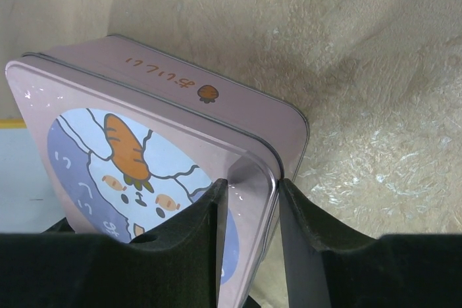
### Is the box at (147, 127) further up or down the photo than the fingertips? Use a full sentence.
The box at (147, 127) is further up in the photo.

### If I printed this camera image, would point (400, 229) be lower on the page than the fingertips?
Yes.

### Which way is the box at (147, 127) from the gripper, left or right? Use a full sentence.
To line up with the box at (147, 127), the gripper must shift left.

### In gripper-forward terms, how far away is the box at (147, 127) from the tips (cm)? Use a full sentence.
Ignoring sideways offset, the box at (147, 127) is ahead of the fingertips along the gripper's pointing direction by 2.6 cm.

